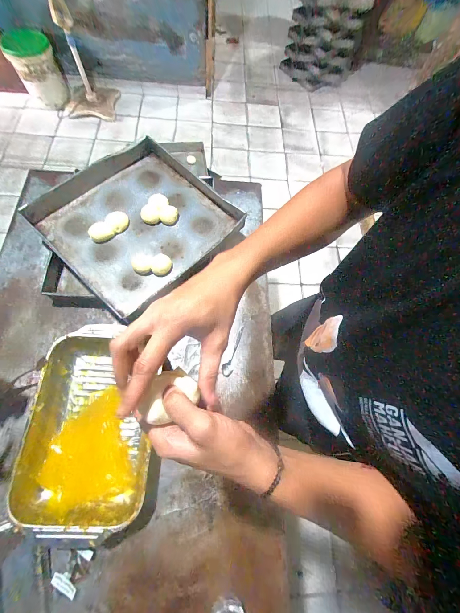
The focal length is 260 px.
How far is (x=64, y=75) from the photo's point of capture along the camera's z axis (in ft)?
6.49

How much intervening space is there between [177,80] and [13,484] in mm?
2569

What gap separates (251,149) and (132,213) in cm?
151.4

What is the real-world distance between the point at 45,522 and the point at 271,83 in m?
2.98

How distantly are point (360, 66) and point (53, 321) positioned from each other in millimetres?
2627

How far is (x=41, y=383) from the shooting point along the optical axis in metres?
0.60

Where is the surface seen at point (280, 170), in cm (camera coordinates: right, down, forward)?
(37.3, -100.9, 189.9)

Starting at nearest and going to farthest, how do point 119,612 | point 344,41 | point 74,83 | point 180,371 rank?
point 180,371
point 119,612
point 344,41
point 74,83

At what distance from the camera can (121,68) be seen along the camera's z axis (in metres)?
1.83

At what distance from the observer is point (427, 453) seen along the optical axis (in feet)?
0.69

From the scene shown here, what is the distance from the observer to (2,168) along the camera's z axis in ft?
6.14

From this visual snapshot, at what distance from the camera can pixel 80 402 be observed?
2.114ft

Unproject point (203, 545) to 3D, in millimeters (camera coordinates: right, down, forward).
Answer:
(-57, 521, 558)

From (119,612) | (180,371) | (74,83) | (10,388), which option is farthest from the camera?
(74,83)

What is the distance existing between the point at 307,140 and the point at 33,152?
215.1 cm

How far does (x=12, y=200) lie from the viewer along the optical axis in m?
1.78

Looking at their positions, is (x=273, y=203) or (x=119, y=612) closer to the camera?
(x=119, y=612)

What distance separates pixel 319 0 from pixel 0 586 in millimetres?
2923

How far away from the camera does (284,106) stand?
1898 millimetres

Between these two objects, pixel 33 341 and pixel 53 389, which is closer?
pixel 53 389

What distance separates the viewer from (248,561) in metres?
0.55

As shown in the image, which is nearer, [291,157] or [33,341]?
[33,341]

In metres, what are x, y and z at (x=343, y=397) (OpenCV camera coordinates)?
(0.159, 0.127, 0.357)
